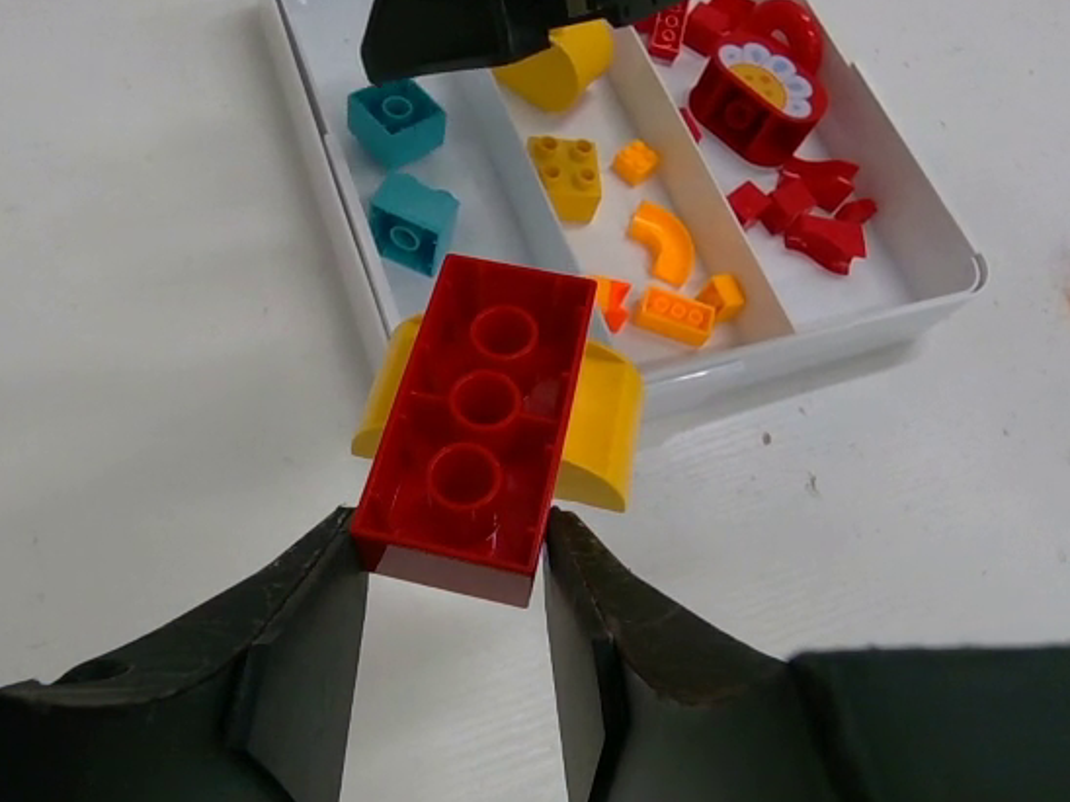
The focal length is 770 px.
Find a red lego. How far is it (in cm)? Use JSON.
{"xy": [452, 510], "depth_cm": 12.8}
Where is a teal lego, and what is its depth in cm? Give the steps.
Pixel: (412, 217)
Edges: (371, 205), (450, 239)
Size in the image = √((450 - 371)² + (239 - 205)²) = 86 px
Real size ≈ 3.4 cm
Depth = focal length · real size / size in the image = 770 · 3.4 / 86 = 30.4 cm
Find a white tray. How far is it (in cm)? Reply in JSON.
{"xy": [899, 274], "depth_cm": 37.3}
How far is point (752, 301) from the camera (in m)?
0.330
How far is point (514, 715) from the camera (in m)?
0.277
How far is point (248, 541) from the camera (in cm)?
28.4
